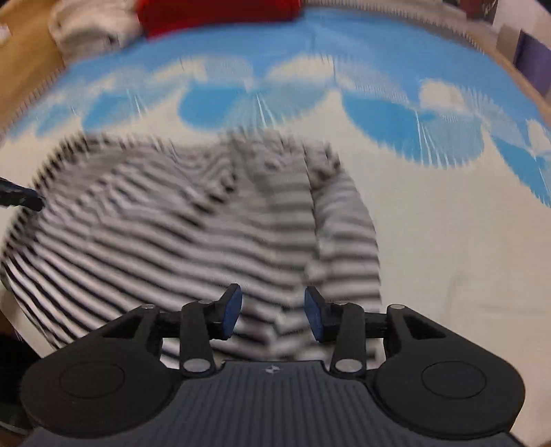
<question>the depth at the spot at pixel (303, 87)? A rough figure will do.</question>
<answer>Estimated at 16 inches.</answer>
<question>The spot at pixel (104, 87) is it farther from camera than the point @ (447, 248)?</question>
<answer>Yes</answer>
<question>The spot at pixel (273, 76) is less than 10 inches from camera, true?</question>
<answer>No</answer>
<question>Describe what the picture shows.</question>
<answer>A grey cloth with rows of dark marks lies rumpled on a pale cover with blue patterns, with a black gripper's two jaws at the bottom and something red at the top edge.</answer>
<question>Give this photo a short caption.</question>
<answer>Gripper above a rumpled patterned cloth</answer>
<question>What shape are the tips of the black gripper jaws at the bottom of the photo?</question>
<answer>Narrow with rounded ends</answer>
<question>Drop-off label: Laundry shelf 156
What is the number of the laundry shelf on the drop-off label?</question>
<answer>156</answer>
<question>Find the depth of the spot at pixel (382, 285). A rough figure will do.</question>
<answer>Somewhere near 9 inches.</answer>
